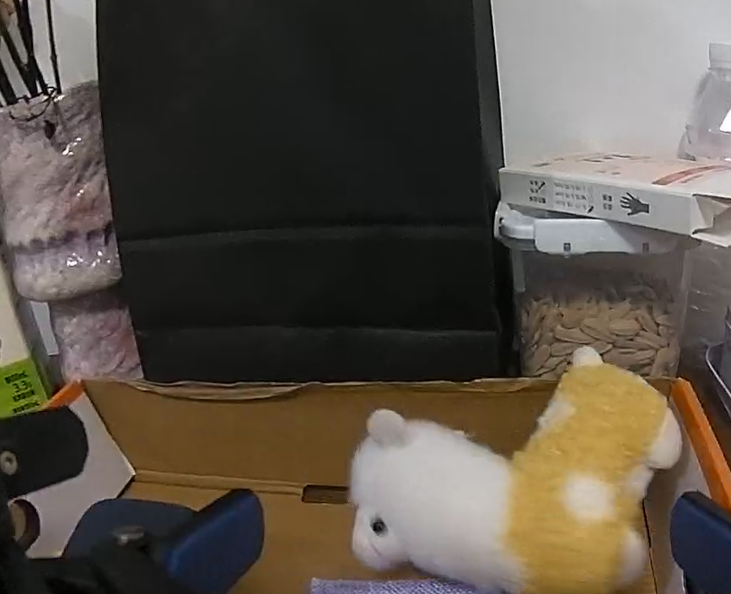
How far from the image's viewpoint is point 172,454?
0.345 meters

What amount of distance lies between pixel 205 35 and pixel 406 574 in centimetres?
31.2

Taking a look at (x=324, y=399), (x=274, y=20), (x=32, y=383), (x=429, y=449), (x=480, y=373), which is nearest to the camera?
(x=429, y=449)

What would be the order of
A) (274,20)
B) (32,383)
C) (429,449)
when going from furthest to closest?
(32,383) > (274,20) > (429,449)

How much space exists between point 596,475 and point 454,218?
0.547 ft

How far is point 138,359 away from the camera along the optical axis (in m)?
0.466

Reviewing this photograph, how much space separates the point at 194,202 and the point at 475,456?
0.241 meters

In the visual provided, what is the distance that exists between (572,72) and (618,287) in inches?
6.22

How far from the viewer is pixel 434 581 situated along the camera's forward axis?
24.7 cm

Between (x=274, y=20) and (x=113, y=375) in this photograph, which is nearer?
(x=274, y=20)

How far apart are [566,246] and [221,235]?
0.207m

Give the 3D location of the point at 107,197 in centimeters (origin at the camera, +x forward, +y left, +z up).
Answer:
(42.0, 18.6, 7.2)

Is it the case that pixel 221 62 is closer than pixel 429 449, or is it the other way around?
pixel 429 449

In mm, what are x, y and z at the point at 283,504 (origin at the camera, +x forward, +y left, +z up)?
(321, 46, -109)

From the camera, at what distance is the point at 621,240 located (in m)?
0.310

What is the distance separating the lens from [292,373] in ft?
1.318

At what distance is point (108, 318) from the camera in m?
0.453

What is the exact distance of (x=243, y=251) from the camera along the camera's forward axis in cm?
38.4

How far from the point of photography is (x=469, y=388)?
0.929ft

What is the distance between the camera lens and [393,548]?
244mm

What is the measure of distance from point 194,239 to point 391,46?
173 mm

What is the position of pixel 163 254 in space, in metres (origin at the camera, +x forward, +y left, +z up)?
(0.401, 0.134, 0.029)
